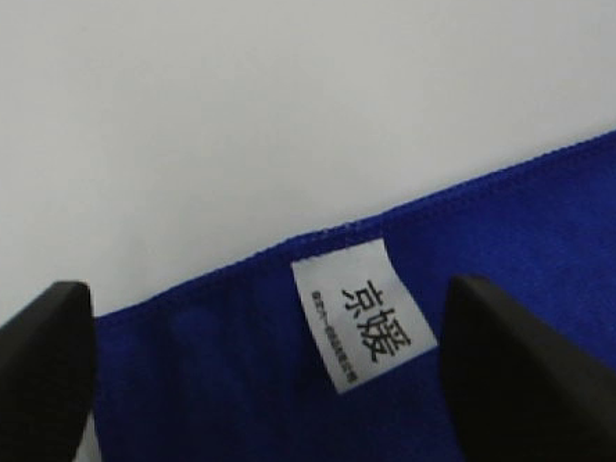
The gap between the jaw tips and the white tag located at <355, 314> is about 0.06 m.
